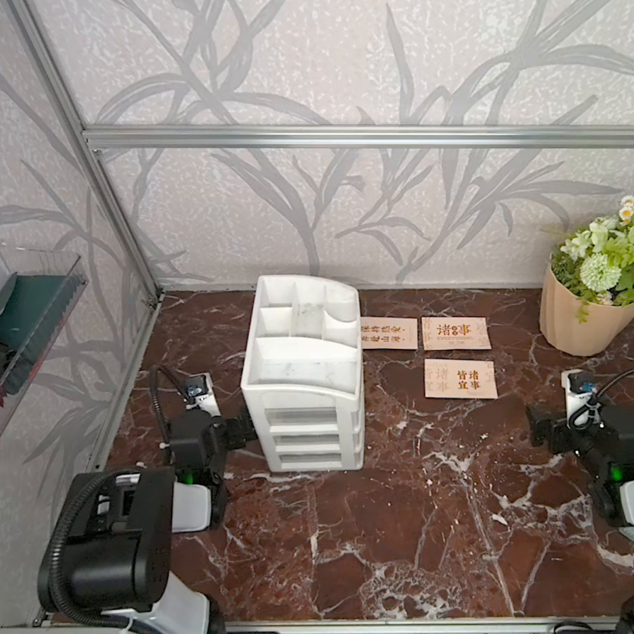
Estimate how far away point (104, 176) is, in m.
1.012
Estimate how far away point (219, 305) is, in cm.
120.0
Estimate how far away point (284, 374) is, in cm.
83.0
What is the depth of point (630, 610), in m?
0.687
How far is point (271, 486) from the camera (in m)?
0.923
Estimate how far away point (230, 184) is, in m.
1.066
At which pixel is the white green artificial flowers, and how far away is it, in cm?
(620, 259), 84.2 cm
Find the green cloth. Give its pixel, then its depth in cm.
(23, 319), 74.4 cm
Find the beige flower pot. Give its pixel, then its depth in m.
(562, 329), 1.039 m
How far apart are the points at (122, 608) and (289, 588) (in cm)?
40.5
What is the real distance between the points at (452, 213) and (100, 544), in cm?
89.5
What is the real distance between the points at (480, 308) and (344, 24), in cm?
63.3
